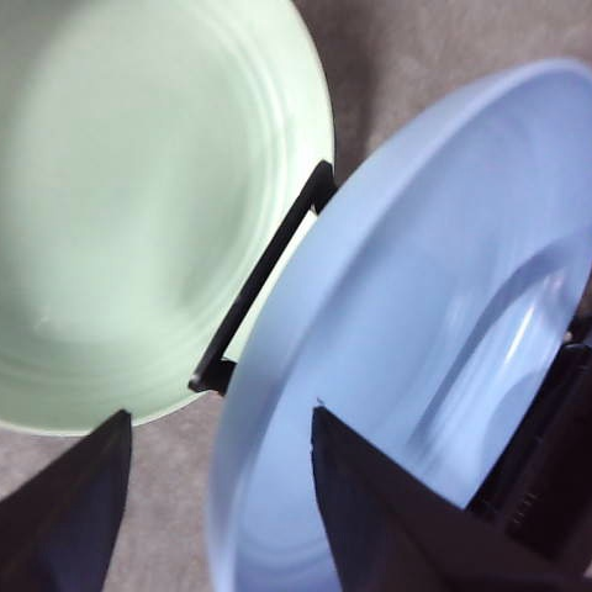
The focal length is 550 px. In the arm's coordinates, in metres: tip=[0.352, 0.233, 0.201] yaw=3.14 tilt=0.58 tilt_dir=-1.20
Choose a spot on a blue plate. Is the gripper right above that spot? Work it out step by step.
Blue plate: pixel (418, 313)
Going straight down, the gripper lands at: (222, 427)
Offset right in the picture ~ 0.053 m
Offset up in the picture ~ 0.036 m
Picture right, in the arm's axes = (cos(yaw), sin(yaw)) = (cos(3.14), sin(3.14)) = (-1.000, 0.002)
Picture up, in the arm's axes = (-sin(yaw), cos(yaw)) = (-0.002, -1.000)
Move = offset right * picture right + offset up * picture up = 0.053 * (-1.000, 0.002) + 0.036 * (-0.002, -1.000) = (-0.053, -0.036) m
New position = tip + move = (0.352, 0.233) + (-0.053, -0.036) = (0.299, 0.197) m
Length of the move = sqrt((-0.053)**2 + (-0.036)**2) = 0.064 m
Lined up (within 0.02 m)? 0.064 >= 0.02, so no
